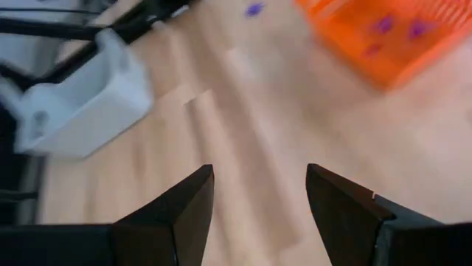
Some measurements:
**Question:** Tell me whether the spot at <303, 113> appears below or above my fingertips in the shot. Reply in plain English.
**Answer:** In the shot, the spot at <303, 113> is above the fingertips.

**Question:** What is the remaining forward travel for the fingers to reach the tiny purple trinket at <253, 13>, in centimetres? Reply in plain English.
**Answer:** Along the gripper's pointing direction, the tiny purple trinket at <253, 13> lies ahead of the fingertips by 31.3 centimetres.

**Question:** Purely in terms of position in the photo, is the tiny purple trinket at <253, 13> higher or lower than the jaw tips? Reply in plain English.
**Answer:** In the photo, the tiny purple trinket at <253, 13> appears higher than the jaw tips.

